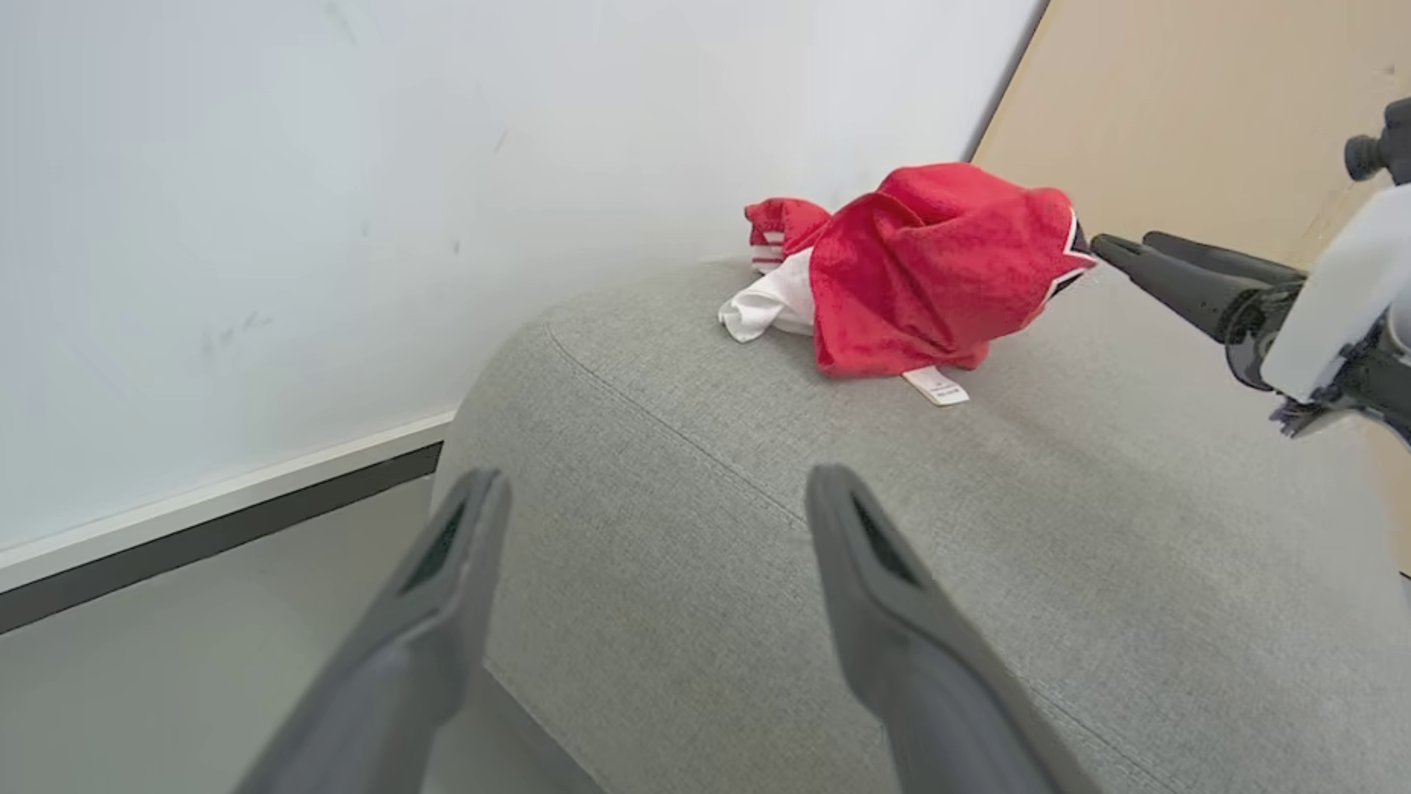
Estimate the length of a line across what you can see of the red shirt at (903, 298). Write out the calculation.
Actual size ≈ 12.9 cm
Edges: (883, 376), (939, 163)
Apparent size = sqrt((939 - 883)^2 + (376 - 163)^2) = 220 px
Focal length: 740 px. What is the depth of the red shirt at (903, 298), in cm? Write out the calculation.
Distance = focal length * actual size / apparent size = 740 * 12.9 / 220 = 43.4 cm
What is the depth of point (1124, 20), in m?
1.21
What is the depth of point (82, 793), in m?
0.46
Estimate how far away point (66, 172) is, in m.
0.41
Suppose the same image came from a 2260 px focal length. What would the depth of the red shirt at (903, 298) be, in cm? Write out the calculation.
Distance = focal length * actual size / apparent size = 2260 * 12.9 / 220 = 132.5 cm
